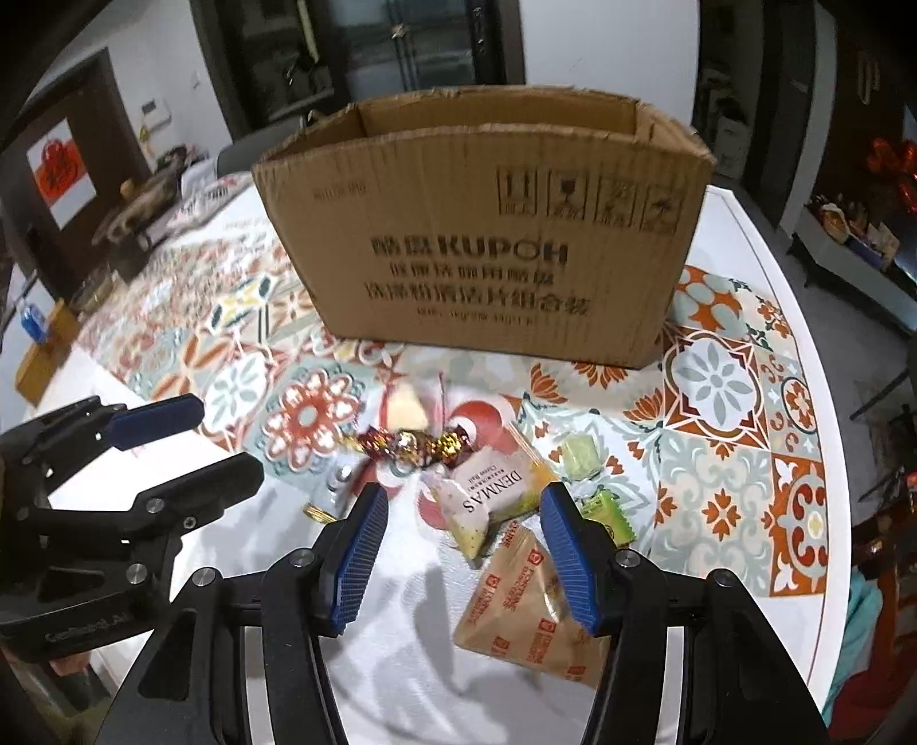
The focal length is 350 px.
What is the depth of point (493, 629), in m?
0.122
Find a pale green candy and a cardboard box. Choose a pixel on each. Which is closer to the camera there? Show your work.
Pale green candy: at (577, 449), depth ≈ 18.3 cm
Cardboard box: at (501, 218), depth ≈ 14.6 cm
Compare the depths: 14.6 < 18.3
Answer: cardboard box
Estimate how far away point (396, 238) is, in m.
0.168
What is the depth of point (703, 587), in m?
0.064
